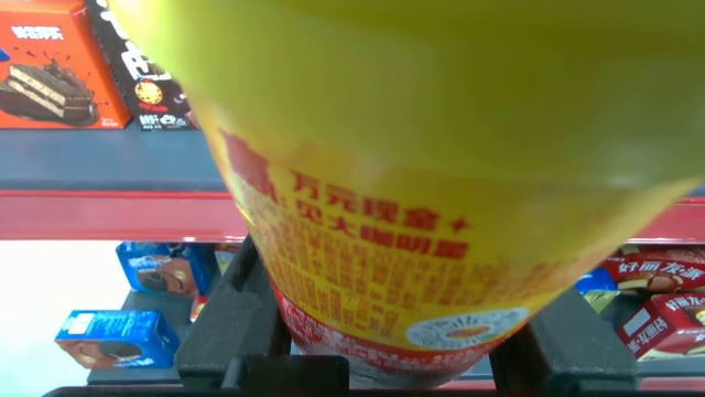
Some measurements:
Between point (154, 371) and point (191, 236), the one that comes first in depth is point (191, 236).
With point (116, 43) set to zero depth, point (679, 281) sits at 40 cm.
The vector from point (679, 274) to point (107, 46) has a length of 91 cm.
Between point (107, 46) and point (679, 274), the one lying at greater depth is point (679, 274).
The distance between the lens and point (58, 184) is 27 cm.
